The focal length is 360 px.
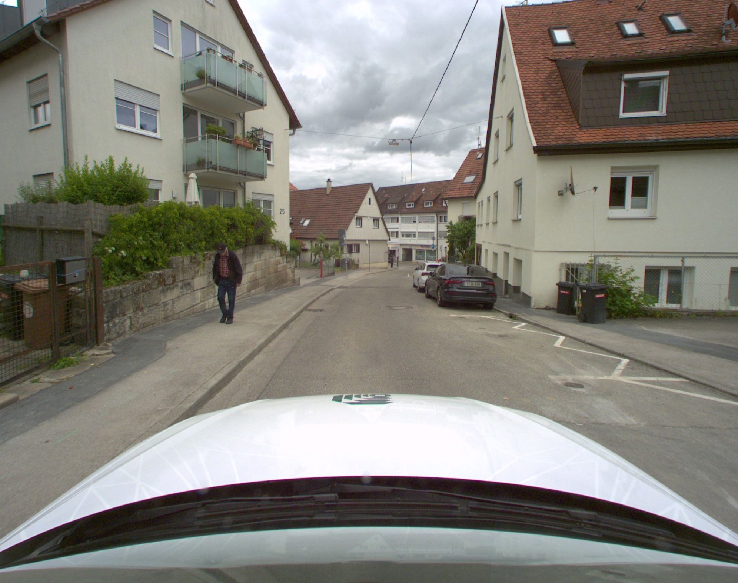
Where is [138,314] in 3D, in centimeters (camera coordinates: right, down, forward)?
(-408, 39, 626)

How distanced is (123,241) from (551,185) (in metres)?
11.0

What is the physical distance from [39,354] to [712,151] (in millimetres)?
15304

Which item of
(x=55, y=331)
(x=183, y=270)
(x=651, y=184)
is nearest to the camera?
(x=55, y=331)

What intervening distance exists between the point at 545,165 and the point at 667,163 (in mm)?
3160

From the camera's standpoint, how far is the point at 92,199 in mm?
6243

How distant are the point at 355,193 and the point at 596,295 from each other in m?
36.2

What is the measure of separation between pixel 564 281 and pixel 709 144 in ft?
16.6

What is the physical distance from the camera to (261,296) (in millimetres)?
12706

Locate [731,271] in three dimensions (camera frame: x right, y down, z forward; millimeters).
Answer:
(10253, -591, 10542)

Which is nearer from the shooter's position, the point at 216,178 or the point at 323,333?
the point at 323,333

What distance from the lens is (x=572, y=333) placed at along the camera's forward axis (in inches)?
304

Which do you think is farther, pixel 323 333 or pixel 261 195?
pixel 261 195

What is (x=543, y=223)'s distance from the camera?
10898 millimetres

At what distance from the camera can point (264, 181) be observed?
51.5 ft

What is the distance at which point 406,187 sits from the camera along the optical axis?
71.4 m

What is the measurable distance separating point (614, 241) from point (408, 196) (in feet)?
199

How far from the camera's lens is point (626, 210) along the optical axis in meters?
10.6

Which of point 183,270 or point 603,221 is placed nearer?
point 183,270

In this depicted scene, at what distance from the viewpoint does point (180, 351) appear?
542cm

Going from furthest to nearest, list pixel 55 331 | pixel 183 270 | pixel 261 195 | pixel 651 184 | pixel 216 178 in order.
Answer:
pixel 261 195, pixel 216 178, pixel 651 184, pixel 183 270, pixel 55 331

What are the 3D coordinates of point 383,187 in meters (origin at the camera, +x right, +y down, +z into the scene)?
(2.98, -22.32, 76.28)

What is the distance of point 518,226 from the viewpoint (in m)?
12.9
